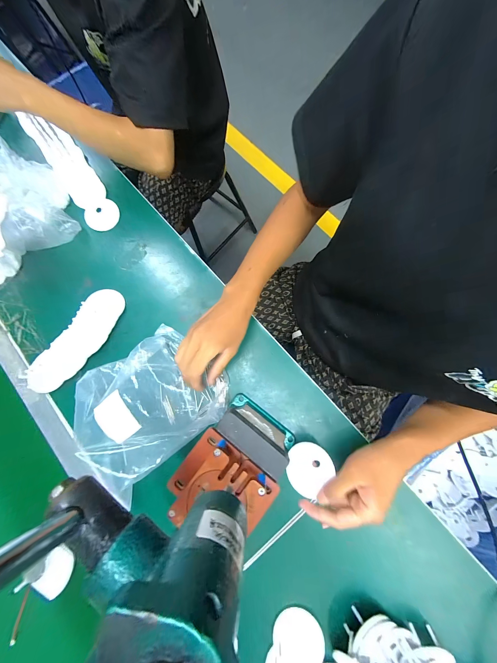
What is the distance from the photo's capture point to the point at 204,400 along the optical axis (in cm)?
35.5

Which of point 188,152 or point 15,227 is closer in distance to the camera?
point 15,227

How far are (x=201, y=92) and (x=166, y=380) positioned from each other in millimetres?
589

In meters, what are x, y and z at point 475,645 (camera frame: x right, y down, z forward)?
(0.286, 0.395, 0.282)

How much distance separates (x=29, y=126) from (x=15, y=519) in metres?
0.766

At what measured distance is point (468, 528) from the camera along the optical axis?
0.632 metres

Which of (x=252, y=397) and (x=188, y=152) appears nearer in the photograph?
(x=252, y=397)

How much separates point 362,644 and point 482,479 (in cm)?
68.7

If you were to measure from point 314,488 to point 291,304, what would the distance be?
1.190 feet

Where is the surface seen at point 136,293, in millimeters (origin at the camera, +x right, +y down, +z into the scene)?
(-200, -67, 400)

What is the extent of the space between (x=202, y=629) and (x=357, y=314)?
32.7 centimetres

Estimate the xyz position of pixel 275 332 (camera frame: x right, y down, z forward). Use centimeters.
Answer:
(6.8, 0.2, 56.3)

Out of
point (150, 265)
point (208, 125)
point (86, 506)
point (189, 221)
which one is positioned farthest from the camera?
point (189, 221)

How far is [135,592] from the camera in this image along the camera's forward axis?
9.4cm

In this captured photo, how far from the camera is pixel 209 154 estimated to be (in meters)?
0.635

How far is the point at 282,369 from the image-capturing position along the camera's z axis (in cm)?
37.0

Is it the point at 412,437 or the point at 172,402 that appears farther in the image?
the point at 172,402

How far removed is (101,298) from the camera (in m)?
0.389

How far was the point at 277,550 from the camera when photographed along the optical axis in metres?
0.346

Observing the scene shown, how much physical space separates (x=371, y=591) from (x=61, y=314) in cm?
63.4

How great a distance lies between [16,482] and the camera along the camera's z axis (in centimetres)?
45.6

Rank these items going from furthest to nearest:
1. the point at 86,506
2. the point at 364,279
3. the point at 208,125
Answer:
the point at 208,125
the point at 364,279
the point at 86,506

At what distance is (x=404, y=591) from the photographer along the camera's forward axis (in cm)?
29.9
